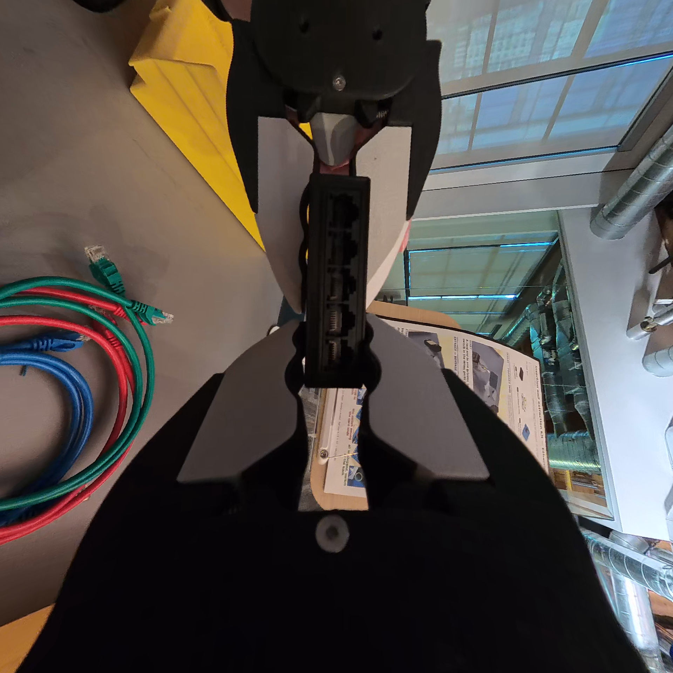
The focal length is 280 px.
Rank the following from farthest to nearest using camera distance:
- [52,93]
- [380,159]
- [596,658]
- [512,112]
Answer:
[512,112], [52,93], [380,159], [596,658]

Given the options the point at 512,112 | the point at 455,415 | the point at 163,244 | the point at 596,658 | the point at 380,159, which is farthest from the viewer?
the point at 512,112

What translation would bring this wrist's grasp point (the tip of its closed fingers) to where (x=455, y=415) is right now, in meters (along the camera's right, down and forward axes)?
(0.034, 0.028, -0.067)

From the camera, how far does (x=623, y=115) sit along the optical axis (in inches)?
96.94

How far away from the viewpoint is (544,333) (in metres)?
3.858

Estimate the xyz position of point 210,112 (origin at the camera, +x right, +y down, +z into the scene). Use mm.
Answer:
(-116, -206, 259)

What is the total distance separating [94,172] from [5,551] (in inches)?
11.28

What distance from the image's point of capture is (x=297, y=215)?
0.452 feet

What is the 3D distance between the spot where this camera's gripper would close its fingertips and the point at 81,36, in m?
0.315

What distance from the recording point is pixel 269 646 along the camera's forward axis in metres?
0.038

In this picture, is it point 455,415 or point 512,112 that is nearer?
point 455,415

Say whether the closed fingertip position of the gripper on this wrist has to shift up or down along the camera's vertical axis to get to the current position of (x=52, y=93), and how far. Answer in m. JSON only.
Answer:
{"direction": "up", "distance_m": 0.172}

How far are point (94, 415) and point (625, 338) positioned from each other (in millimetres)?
3458

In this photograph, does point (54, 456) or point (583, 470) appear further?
point (583, 470)

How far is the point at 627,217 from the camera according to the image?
2.503 metres

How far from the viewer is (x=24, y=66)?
19.2 cm

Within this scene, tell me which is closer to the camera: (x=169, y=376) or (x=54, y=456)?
(x=54, y=456)

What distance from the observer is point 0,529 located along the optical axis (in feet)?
0.553

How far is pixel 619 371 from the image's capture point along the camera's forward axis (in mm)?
2345

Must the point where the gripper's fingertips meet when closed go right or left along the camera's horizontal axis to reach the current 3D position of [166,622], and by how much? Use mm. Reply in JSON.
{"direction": "left", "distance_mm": 23}

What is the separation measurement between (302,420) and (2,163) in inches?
10.64

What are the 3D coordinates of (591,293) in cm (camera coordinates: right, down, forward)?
(236.6, -40.1, 261.6)

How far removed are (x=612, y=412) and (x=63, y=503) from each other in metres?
3.202

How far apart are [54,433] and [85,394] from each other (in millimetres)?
36

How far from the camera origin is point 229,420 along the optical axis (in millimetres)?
77

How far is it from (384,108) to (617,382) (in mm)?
3201

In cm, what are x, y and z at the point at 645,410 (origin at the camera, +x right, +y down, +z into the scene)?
(241.9, 58.0, 221.1)
